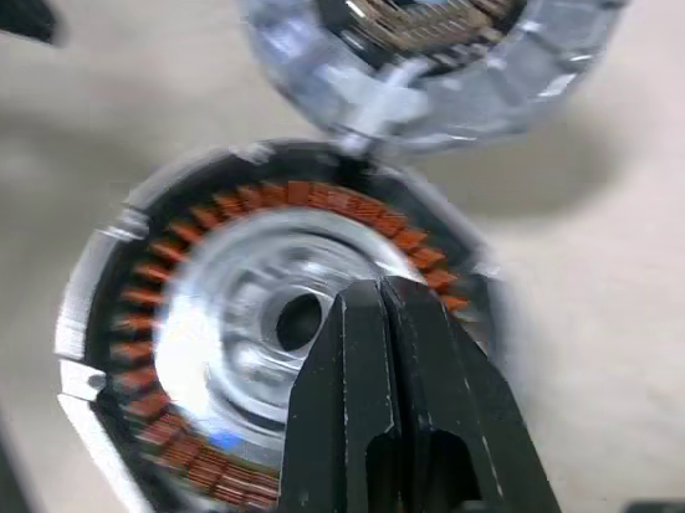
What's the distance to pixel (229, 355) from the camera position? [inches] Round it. 4 inches
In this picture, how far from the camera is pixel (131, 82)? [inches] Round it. 6 inches
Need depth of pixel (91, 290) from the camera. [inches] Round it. 4 inches
